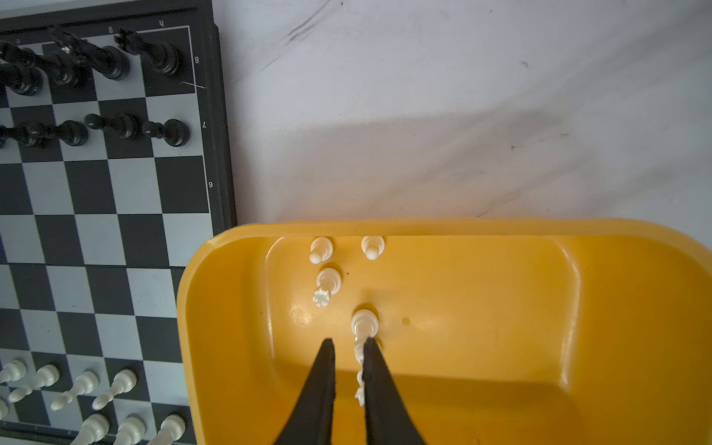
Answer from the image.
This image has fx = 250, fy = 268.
<question>How far into the scene is the yellow tray @ column 501, row 308, counting from the camera in cm? A rough figure will do. Say it as you would aloud.</question>
<answer>seventeen centimetres</answer>
<question>Say how far the yellow tray @ column 501, row 308 is from the surface at column 355, row 300. In cm, please. A rough figure will do. Say it as you would aloud.</question>
<answer>ten centimetres</answer>
<question>What's the distance to the surface at column 312, row 28 from the camera position in cm? A rough figure will do. Say it as you would aloud.</question>
<answer>sixteen centimetres</answer>
<question>Check whether the distance from the camera to the surface at column 355, row 300 is below 40 centimetres. (Y/N)</question>
<answer>Y</answer>
